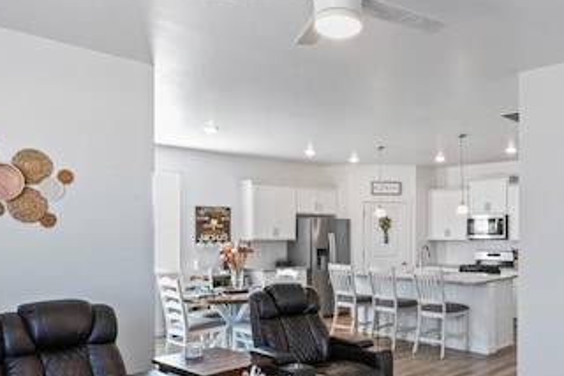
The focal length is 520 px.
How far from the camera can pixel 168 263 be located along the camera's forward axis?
775 cm

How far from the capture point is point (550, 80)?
12.5 ft

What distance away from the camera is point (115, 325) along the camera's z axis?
3375mm

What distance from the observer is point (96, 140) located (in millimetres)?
4119

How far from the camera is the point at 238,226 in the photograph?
8683 mm

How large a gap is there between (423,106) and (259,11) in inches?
98.9

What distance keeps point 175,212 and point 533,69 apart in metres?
5.47

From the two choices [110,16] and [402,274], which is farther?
[402,274]

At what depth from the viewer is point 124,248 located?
4.13 metres

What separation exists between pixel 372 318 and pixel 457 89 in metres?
3.56

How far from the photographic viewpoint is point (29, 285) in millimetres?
3761

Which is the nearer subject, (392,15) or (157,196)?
(392,15)

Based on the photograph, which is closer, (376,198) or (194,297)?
(194,297)

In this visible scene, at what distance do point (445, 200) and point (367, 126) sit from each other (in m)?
3.73

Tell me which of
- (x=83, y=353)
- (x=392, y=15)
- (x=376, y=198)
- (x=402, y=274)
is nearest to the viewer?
(x=392, y=15)

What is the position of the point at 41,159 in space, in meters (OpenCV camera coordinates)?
(-1.57, -0.16, 3.89)

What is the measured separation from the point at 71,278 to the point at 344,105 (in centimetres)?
289

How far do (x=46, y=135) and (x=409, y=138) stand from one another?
4.38 m

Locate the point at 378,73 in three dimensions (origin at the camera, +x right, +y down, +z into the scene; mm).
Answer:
(793, -907, 4231)

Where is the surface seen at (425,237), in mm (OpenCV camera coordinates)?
(2688, 912, 9303)

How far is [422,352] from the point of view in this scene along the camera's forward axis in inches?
235

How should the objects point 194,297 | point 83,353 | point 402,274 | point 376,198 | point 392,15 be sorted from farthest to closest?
point 376,198, point 402,274, point 194,297, point 83,353, point 392,15

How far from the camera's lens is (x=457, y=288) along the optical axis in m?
6.12
